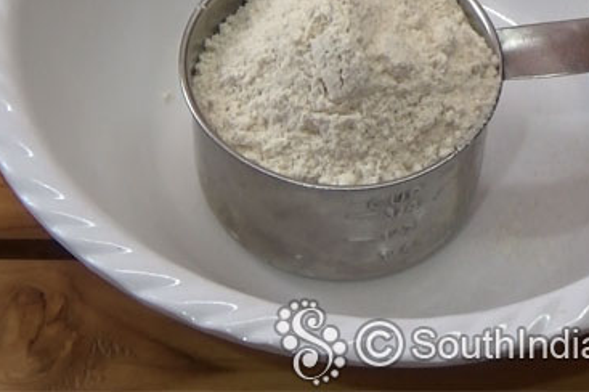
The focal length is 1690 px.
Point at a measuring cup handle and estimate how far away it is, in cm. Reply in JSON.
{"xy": [570, 47], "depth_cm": 48.0}
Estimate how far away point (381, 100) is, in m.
0.458
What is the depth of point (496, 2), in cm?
55.5
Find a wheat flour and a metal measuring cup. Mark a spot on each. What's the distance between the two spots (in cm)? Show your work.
Wheat flour: at (347, 74), depth ~ 45.1 cm
Metal measuring cup: at (385, 204), depth ~ 45.4 cm
Gap across the image ~ 3.6 cm
Depth gap = 45.4 - 45.1 = 0.3 cm
Straight-line distance = sqrt(gap across the image**2 + depth gap**2) = sqrt(3.6**2 + 0.3**2) = 3.6 cm
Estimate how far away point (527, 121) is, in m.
0.526
